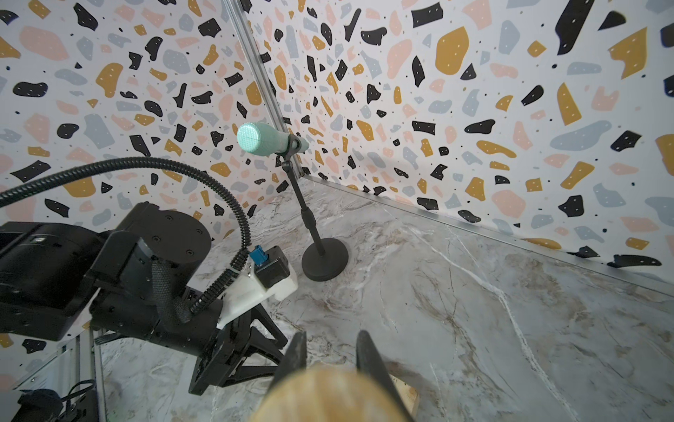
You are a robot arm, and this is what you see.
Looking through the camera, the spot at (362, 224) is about 64 centimeters away.
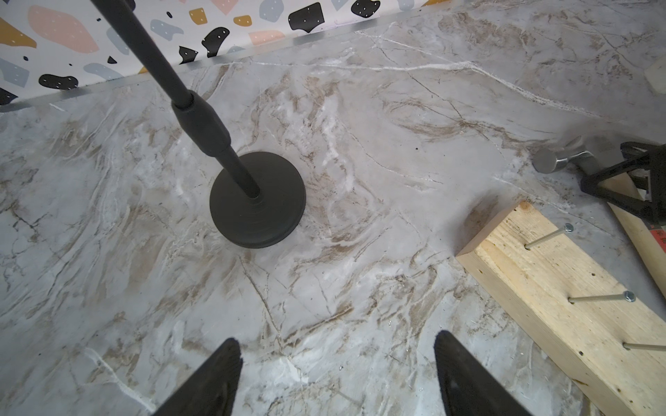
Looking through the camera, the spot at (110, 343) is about 25 centimeters away.
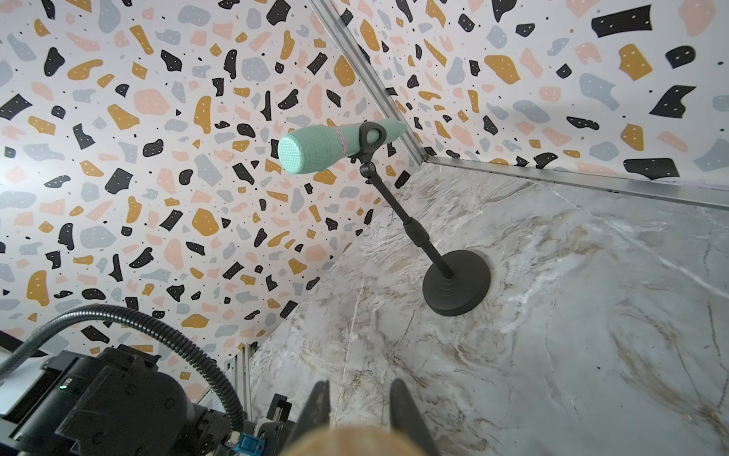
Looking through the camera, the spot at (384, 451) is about 6 centimeters away.
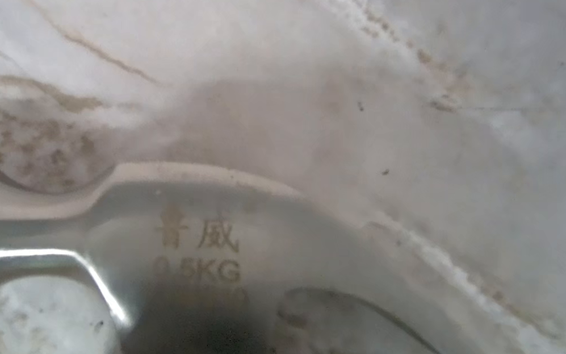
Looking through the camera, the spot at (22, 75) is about 9 centimeters away.
